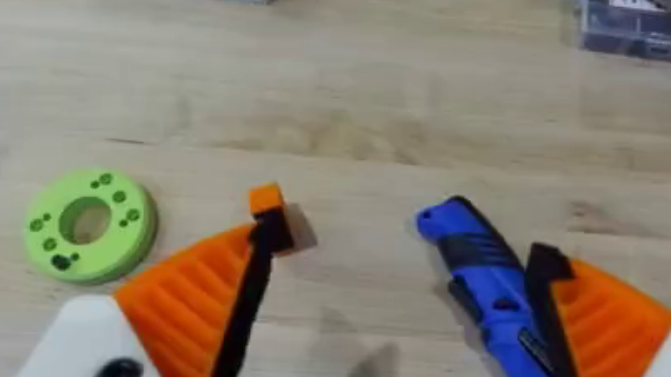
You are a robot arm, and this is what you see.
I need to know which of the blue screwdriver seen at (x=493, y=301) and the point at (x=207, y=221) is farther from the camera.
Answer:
point at (x=207, y=221)
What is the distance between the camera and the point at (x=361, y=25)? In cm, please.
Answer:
54.3
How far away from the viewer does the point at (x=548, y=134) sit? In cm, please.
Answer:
48.6
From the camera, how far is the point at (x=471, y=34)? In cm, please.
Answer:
53.2
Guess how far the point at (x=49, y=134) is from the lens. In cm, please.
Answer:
51.6
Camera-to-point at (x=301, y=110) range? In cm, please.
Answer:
51.0
